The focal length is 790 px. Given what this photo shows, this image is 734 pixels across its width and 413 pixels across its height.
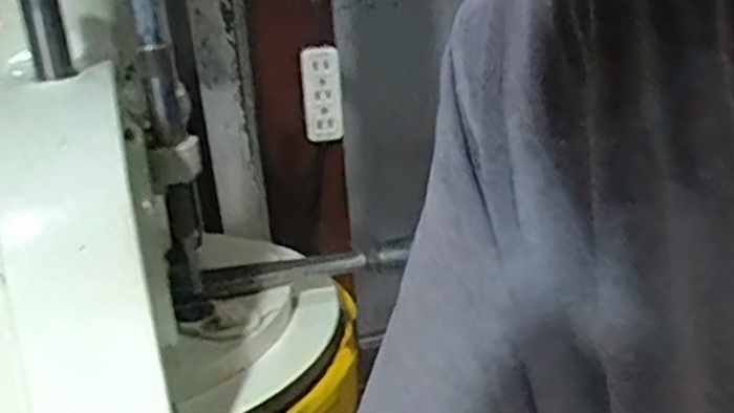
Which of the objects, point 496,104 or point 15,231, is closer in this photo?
point 496,104

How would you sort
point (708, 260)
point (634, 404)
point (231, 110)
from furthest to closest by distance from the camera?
point (231, 110), point (634, 404), point (708, 260)

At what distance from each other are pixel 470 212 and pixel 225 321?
0.388 meters

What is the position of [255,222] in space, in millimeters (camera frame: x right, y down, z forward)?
(-245, 36, 1727)

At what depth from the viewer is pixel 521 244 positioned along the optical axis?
0.251 meters

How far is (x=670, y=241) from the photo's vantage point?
0.734 feet

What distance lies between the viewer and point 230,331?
60.5cm

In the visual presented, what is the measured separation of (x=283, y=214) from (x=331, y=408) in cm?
38.7

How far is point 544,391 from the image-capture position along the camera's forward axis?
0.264 m

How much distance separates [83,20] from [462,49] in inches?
13.67

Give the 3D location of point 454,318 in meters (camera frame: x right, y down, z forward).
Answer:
(0.031, 0.040, 0.278)

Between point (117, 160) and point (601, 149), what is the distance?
469 mm

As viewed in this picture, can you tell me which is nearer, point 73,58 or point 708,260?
point 708,260

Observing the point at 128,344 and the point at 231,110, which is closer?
the point at 128,344

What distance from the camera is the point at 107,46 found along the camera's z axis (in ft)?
1.889

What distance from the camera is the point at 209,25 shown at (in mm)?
1500

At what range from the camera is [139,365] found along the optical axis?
472 mm

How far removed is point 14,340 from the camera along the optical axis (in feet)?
1.495

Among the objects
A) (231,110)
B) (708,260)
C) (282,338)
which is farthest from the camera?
(231,110)

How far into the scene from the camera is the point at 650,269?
0.229 metres

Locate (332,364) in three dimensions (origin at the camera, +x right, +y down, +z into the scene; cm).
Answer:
(-2.8, 12.9, 64.4)

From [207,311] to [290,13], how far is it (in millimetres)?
407

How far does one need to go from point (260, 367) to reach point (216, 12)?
1.076 m
